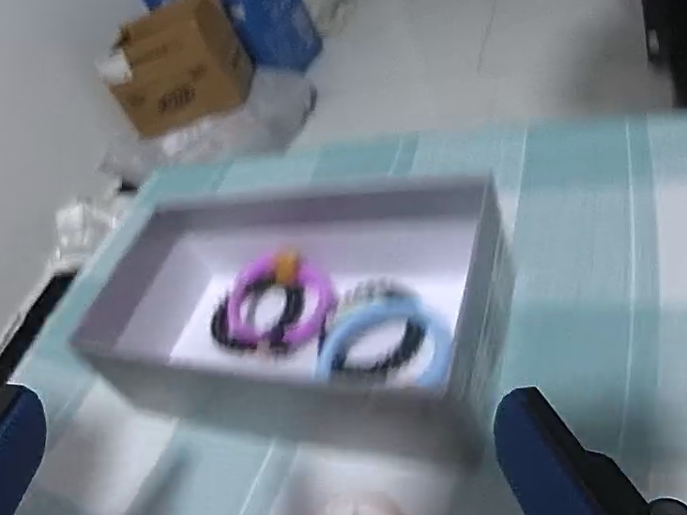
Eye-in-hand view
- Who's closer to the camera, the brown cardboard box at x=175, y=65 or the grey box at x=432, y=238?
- The grey box
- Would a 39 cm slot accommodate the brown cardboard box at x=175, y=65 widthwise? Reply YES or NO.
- YES
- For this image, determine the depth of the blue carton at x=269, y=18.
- 132.2 cm
